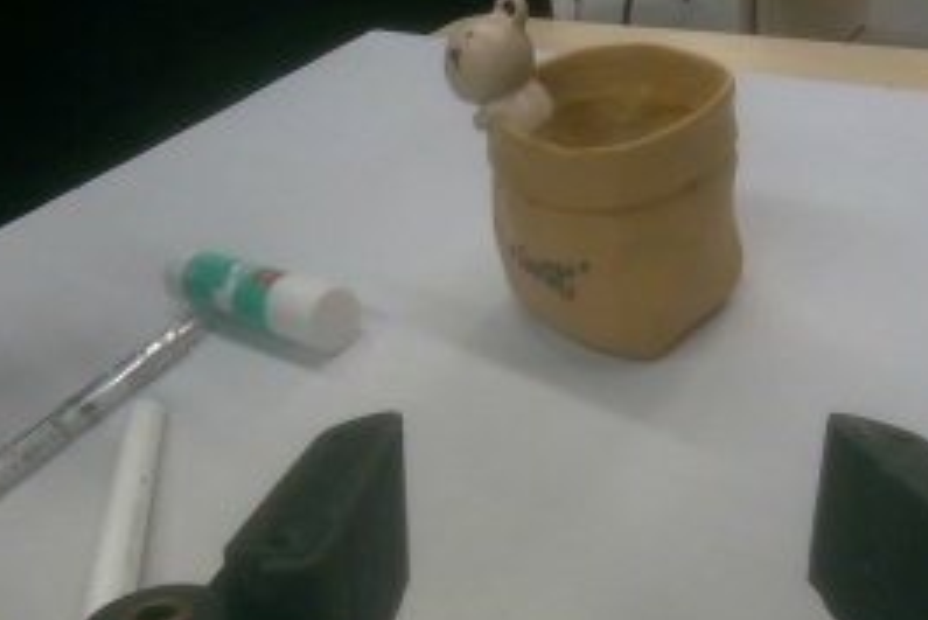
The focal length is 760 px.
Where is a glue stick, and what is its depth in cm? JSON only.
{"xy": [302, 310], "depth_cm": 28.0}
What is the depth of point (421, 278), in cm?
32.1
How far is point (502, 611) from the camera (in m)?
0.199
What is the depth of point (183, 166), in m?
0.460
